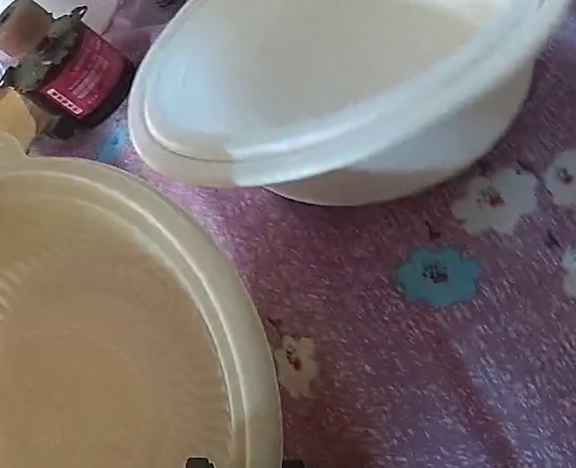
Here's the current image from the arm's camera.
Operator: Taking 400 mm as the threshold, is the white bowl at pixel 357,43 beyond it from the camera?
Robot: No.
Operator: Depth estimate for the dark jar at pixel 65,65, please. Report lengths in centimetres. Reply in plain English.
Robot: The dark jar at pixel 65,65 has a depth from the camera of 27.8 cm.
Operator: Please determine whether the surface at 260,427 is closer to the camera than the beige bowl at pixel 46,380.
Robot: Yes.
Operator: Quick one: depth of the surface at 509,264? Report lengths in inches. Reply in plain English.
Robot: The surface at 509,264 is at a depth of 5.4 in.
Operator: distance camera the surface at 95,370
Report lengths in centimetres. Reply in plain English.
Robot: The camera sees the surface at 95,370 at a depth of 14.6 cm.
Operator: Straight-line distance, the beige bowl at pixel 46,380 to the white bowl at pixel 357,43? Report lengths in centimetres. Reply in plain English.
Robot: Going straight from the beige bowl at pixel 46,380 to the white bowl at pixel 357,43 covers 16.5 cm.
